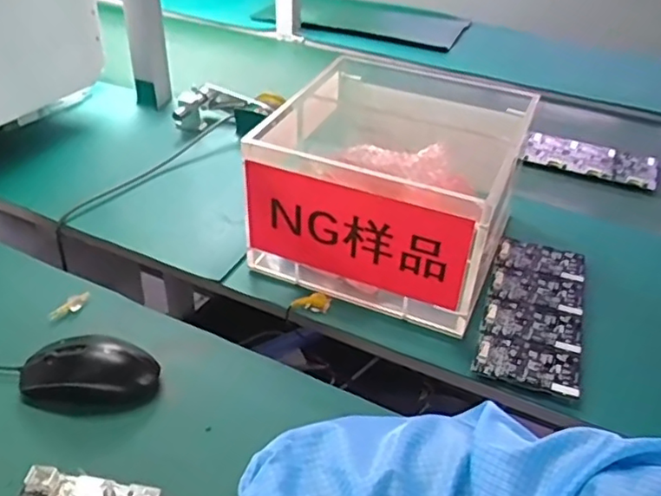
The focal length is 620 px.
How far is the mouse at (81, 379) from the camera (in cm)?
54.7
